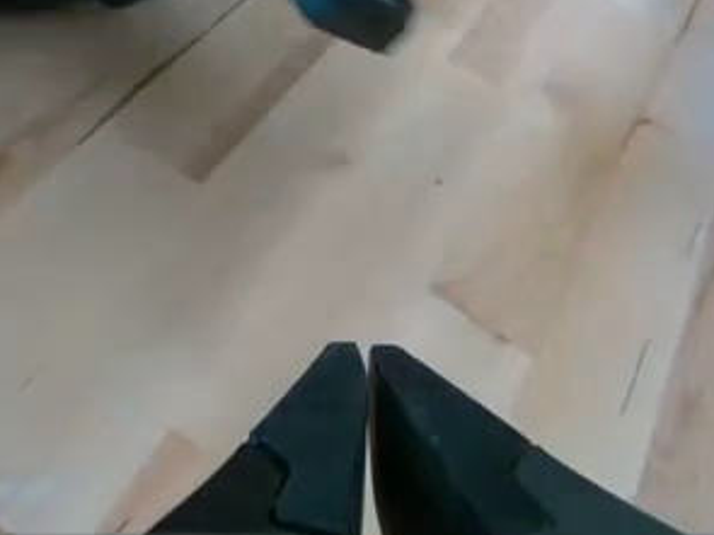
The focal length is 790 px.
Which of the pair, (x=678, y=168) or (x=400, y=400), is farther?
(x=678, y=168)

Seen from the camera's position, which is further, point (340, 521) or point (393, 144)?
point (393, 144)

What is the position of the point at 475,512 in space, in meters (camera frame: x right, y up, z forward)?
(0.009, -0.019, 0.064)

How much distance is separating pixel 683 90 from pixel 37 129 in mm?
305

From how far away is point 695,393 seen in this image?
29.5 cm

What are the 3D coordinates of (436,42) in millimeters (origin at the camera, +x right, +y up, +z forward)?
(36, 104, 361)

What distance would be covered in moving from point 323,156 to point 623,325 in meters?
0.13

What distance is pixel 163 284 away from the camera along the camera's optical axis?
0.25 metres

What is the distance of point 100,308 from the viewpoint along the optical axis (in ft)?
0.79

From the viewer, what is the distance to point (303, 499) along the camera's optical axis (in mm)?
64

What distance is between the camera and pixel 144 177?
272 millimetres

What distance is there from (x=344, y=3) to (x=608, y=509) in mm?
195

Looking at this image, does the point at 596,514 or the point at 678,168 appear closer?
the point at 596,514

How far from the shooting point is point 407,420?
3.23 inches

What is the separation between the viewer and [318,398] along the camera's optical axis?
0.09 m

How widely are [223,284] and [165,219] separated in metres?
0.03

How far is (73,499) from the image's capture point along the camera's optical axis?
0.686ft

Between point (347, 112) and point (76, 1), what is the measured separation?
0.394 ft

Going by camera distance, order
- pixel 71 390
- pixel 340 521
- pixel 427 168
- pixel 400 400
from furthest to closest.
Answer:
pixel 427 168 > pixel 71 390 > pixel 400 400 > pixel 340 521

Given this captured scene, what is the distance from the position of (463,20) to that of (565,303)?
6.08 inches

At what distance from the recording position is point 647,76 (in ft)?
1.29

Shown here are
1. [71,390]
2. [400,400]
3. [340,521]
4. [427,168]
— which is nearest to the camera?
[340,521]

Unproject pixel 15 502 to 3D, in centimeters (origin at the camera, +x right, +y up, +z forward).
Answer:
(-9.1, -6.3, 20.4)
